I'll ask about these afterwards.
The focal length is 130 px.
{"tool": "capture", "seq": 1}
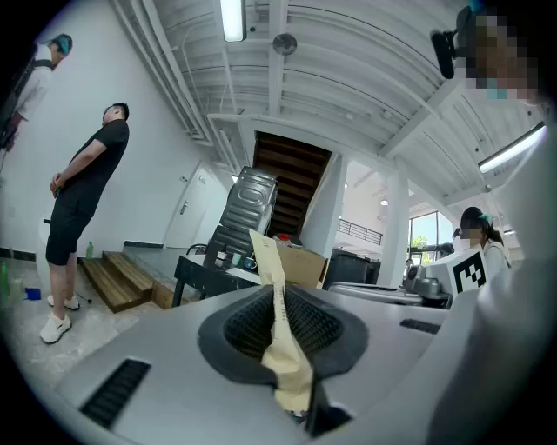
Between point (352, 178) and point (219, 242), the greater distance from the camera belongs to point (352, 178).
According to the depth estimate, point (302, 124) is 148 centimeters from the camera.
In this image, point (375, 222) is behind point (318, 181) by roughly 94 centimeters.
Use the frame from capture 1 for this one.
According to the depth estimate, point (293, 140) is 195 centimeters from the camera.
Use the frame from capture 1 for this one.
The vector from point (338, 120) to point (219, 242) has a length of 219 centimeters.
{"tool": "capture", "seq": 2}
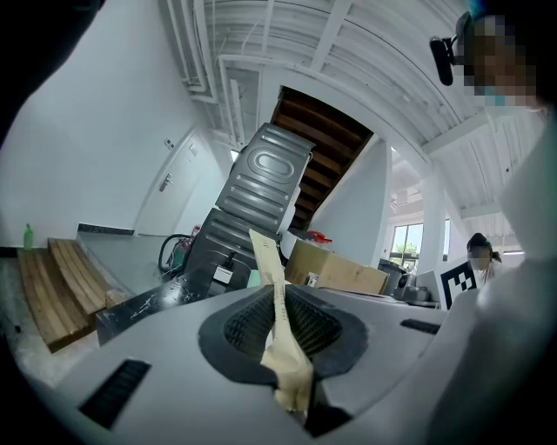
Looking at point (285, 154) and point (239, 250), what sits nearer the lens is point (239, 250).
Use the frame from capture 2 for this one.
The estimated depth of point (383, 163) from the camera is 115 centimeters.
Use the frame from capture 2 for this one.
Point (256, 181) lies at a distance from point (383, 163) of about 138 centimeters.
